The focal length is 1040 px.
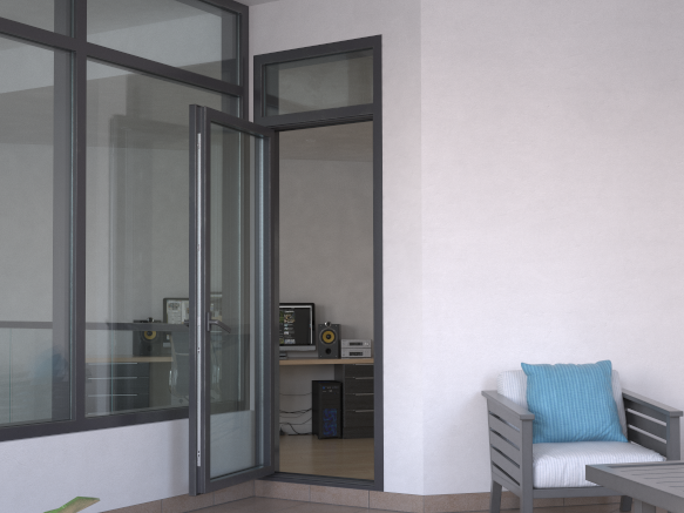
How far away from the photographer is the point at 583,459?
478 cm

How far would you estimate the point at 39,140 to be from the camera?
505 centimetres

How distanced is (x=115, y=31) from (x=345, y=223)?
517 centimetres

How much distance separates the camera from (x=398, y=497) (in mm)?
5562

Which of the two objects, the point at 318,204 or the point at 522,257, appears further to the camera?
the point at 318,204

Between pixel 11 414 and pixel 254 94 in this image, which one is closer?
pixel 11 414

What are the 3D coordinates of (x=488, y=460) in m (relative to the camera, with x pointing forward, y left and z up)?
(5.55, -0.79, -1.10)

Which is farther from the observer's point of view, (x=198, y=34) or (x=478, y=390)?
(x=198, y=34)

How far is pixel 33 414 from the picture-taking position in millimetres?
4952

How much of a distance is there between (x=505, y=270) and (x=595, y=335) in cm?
64

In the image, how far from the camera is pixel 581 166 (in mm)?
5739

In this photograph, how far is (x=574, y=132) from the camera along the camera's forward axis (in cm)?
574

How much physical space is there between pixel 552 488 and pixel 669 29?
2.79 meters

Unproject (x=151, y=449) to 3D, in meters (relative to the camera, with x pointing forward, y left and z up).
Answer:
(5.47, 0.98, -1.00)

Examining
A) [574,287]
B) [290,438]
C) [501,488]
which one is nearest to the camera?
[501,488]

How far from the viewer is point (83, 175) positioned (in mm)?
5224

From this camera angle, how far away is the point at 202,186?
5476 millimetres

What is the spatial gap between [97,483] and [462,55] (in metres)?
2.91

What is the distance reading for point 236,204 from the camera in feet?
19.2

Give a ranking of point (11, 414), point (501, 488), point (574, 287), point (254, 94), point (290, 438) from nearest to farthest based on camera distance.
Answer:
point (11, 414)
point (501, 488)
point (574, 287)
point (254, 94)
point (290, 438)

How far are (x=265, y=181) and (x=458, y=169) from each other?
1179 millimetres

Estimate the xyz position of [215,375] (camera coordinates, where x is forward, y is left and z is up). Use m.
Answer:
(5.59, 0.67, -0.63)

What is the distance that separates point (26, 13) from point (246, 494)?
2.88 meters
